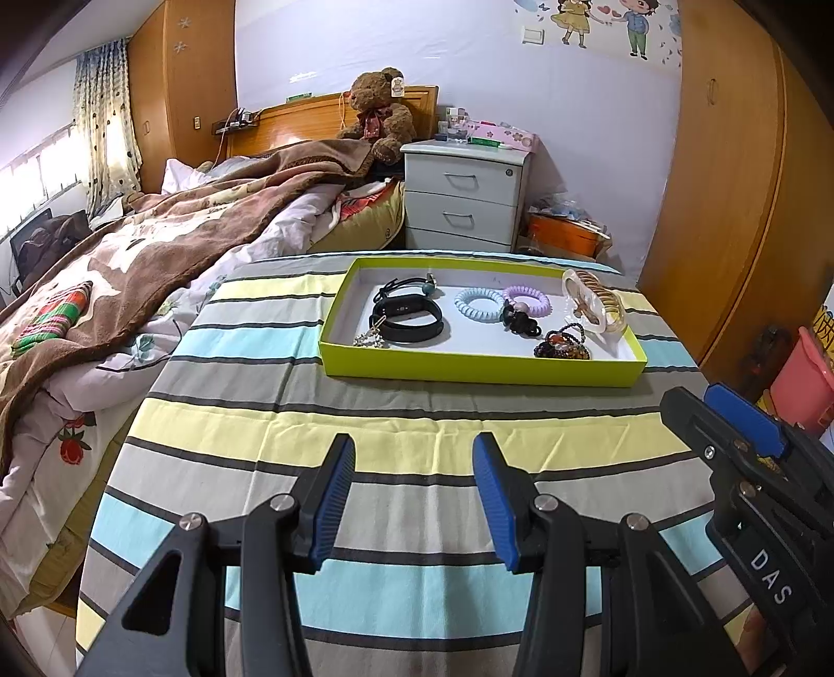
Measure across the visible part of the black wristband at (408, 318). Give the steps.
Physical size: about 6.9 cm
Edge pixels: (369, 318), (442, 318)
Size in pixels = 442 - 369 = 73 px
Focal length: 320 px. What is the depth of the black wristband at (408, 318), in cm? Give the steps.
Distance = focal length * physical size / size in pixels = 320 * 6.9 / 73 = 30.2 cm
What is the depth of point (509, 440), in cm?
21.1
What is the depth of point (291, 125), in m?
1.35
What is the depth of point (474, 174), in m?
0.87
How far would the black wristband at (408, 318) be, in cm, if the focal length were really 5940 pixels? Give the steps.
Distance = focal length * physical size / size in pixels = 5940 * 6.9 / 73 = 561.5 cm
